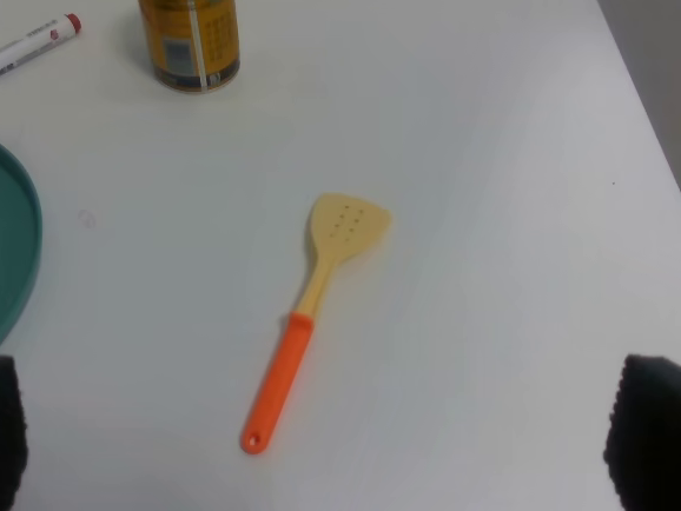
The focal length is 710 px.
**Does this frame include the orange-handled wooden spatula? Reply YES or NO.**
YES

